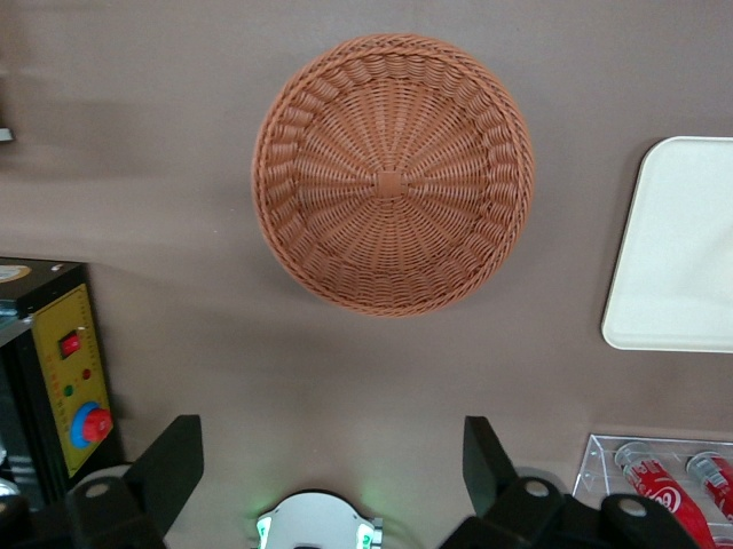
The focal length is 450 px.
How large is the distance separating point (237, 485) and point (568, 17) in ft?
2.513

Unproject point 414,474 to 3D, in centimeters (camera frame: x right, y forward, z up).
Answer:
(6.8, 68.0, -29.8)

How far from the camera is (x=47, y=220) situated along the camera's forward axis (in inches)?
21.58

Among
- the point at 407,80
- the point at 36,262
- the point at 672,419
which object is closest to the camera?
the point at 407,80

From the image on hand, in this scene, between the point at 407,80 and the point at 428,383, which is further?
the point at 428,383

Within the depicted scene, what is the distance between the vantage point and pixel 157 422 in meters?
0.660

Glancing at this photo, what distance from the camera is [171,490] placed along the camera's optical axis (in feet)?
0.410

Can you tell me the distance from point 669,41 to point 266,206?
1.477 feet

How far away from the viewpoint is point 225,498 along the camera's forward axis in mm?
714

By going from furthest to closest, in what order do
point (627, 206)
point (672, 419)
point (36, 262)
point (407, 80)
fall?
point (672, 419)
point (36, 262)
point (627, 206)
point (407, 80)

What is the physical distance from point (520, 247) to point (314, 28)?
0.338 meters

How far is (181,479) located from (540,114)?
19.28 inches

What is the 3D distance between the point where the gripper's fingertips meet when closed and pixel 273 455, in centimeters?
57.3

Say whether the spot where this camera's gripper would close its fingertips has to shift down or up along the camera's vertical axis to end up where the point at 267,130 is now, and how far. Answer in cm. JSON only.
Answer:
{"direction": "up", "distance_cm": 20.2}

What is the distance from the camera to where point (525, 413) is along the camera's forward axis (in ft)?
2.071

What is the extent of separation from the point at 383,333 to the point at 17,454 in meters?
0.458

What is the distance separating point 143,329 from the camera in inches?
23.69

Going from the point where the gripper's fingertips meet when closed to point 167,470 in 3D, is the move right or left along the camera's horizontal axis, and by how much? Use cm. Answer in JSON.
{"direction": "left", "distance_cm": 4.4}

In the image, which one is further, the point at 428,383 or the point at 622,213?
the point at 428,383

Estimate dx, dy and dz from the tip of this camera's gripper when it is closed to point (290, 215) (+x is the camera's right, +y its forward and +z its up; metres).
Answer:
(-0.079, 0.345, 0.127)

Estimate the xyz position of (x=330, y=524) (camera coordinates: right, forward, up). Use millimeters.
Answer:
(-58, 649, -359)

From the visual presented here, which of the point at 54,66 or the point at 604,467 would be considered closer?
the point at 54,66

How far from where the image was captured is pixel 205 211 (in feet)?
1.760

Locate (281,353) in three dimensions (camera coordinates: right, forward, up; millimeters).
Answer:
(-121, 608, -101)

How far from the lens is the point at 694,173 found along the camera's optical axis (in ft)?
1.637

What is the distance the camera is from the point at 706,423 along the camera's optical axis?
0.627 metres

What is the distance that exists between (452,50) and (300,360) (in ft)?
1.373
